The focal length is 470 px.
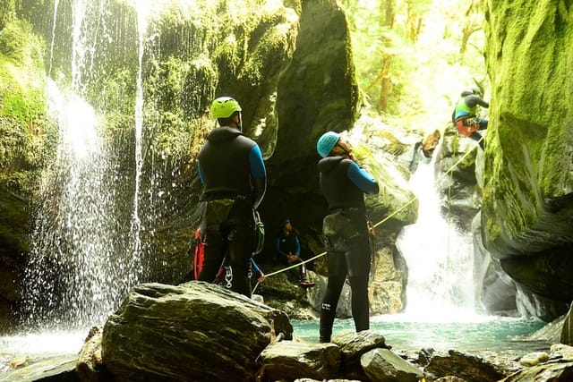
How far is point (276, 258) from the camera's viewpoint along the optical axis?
14961 mm

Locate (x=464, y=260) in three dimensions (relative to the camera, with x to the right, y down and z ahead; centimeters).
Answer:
(608, 239, 1619)

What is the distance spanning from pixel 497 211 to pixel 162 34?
289 inches

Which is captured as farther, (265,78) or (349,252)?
(265,78)

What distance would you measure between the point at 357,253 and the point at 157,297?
76.9 inches

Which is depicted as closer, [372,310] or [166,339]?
[166,339]

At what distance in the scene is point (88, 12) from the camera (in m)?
9.52

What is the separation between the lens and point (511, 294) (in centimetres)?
1288

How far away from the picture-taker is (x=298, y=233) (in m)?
15.8

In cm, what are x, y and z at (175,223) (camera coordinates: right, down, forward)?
(-251, 73, 1073)

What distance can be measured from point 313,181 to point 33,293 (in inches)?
336

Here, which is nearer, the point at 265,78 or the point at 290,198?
the point at 265,78

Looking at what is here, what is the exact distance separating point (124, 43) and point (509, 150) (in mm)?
7635

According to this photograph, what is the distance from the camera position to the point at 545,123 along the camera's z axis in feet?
16.6

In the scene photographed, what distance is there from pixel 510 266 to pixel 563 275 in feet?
4.57

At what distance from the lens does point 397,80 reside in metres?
27.1

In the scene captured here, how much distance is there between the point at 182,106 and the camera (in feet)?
32.5

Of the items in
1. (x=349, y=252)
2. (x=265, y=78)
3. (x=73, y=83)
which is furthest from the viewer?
(x=265, y=78)

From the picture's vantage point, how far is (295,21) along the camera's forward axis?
11.3 metres

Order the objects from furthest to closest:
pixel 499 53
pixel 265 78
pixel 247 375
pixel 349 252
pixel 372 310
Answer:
pixel 372 310
pixel 265 78
pixel 499 53
pixel 349 252
pixel 247 375

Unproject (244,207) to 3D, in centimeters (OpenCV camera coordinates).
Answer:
(-41, 16, 463)

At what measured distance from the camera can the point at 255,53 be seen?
426 inches

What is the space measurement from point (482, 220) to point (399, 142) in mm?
12048
